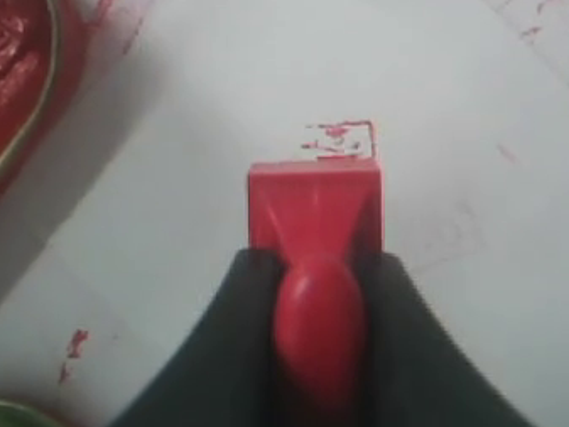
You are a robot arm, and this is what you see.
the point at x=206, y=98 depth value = 182 millimetres.
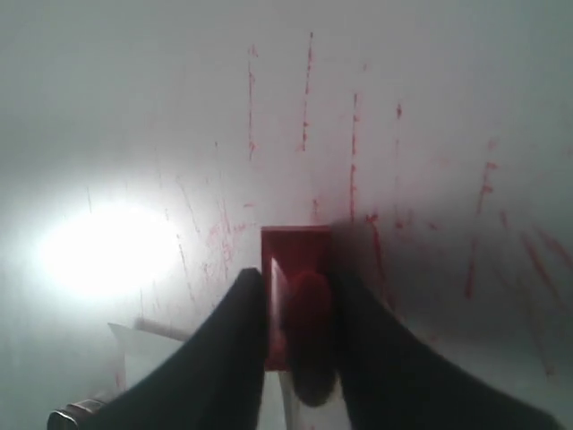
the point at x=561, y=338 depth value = 95 millimetres.
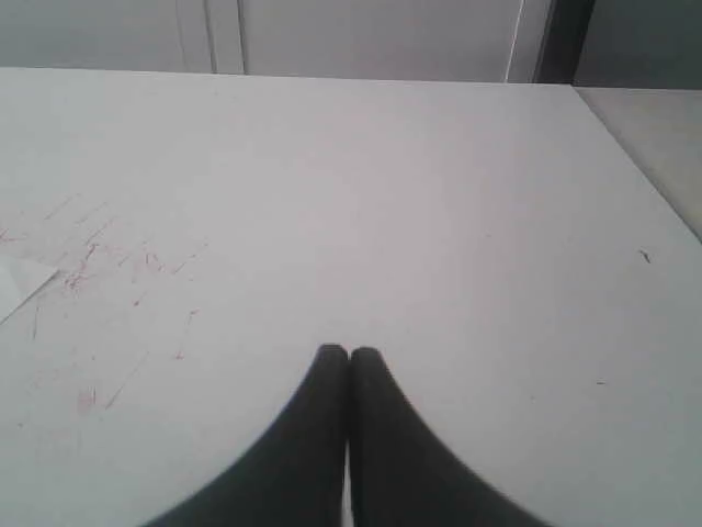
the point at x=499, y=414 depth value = 278 millimetres.
